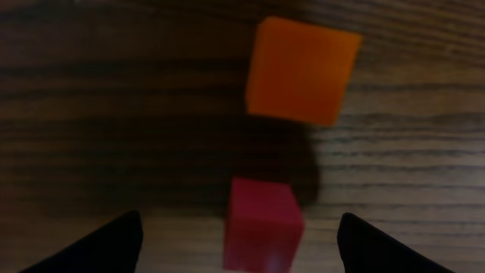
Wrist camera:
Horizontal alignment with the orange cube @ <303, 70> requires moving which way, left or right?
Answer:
Right
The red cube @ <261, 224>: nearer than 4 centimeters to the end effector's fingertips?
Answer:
Yes
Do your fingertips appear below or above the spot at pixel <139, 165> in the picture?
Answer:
Below
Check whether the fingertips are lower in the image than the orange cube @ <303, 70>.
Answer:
Yes
